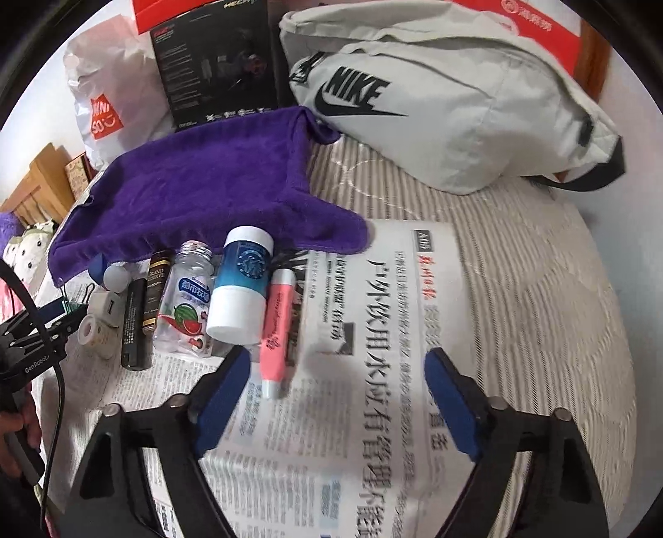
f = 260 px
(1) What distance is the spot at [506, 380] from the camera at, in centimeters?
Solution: 14.0 centimeters
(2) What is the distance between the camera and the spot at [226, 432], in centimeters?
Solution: 12.3 centimeters
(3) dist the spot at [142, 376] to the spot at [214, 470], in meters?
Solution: 0.092 meters
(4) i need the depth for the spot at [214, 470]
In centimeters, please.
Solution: 10.5 centimeters
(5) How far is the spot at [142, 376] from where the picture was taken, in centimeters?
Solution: 14.1 centimeters
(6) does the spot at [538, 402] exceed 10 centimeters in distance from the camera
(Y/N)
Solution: Y
